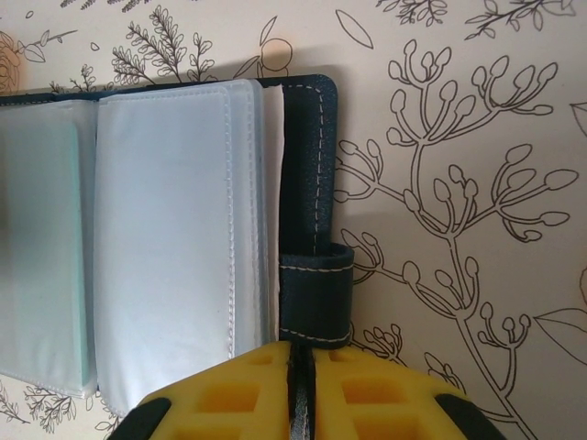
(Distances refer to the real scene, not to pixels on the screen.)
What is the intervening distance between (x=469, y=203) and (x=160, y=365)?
3.69 inches

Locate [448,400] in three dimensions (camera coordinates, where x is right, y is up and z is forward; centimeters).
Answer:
(2.6, -3.1, 6.1)

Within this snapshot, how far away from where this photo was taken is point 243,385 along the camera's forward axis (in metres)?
0.070

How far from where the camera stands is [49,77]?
12.9 centimetres

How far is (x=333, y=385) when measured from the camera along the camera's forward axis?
0.067 m

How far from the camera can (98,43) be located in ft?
0.393

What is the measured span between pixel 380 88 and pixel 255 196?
1.61 inches

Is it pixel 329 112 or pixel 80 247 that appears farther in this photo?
pixel 80 247

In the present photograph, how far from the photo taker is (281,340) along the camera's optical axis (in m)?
0.088

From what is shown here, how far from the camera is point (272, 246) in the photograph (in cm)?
8.5

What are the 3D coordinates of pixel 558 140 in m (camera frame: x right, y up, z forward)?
(0.056, 0.017, 0.075)

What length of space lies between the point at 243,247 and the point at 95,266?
5.7cm

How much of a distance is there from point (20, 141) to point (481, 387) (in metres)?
0.158

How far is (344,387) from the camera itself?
0.068 m

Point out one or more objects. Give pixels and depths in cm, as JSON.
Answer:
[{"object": "teal credit card", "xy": [46, 247], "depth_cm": 12.0}]

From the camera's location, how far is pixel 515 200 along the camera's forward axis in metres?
0.079

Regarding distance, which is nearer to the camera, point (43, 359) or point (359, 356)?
point (359, 356)
